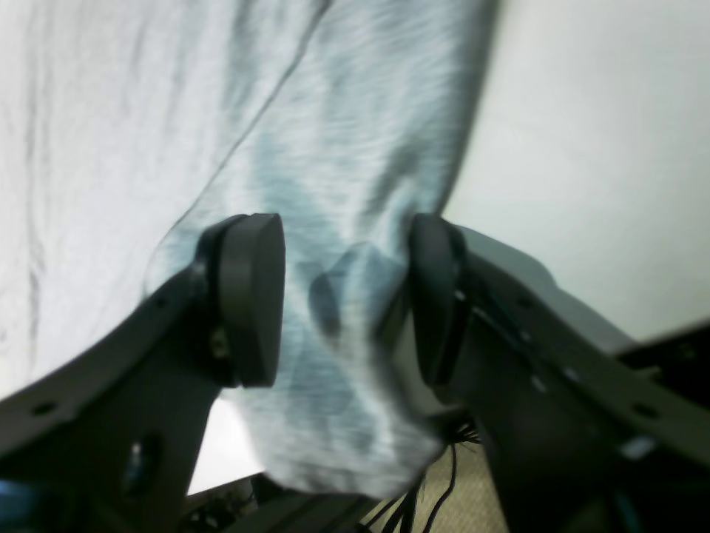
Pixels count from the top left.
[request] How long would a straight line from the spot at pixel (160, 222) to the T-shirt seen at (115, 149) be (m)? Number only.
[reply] 0.067
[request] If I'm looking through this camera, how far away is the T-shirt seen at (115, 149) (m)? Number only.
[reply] 0.247
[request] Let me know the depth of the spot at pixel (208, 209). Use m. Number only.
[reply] 0.189
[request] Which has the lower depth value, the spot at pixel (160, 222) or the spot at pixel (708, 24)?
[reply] spot at pixel (708, 24)
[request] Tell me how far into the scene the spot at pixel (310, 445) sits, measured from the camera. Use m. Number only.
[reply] 0.144
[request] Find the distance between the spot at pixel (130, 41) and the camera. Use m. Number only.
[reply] 0.226
